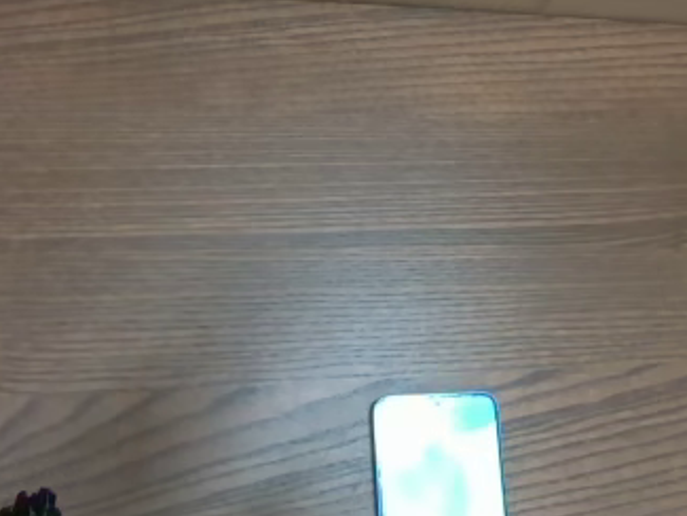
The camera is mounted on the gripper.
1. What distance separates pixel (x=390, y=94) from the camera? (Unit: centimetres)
Roughly 45.8 cm from the viewpoint.
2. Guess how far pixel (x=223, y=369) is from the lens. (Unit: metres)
Around 0.393 m.
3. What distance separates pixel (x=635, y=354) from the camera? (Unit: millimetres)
Roughly 430 mm.
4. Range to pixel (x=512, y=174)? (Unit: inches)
The camera is 17.9 in from pixel (x=512, y=174).
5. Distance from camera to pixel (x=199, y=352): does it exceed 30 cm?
Yes.
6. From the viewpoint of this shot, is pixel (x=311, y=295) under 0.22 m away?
No.
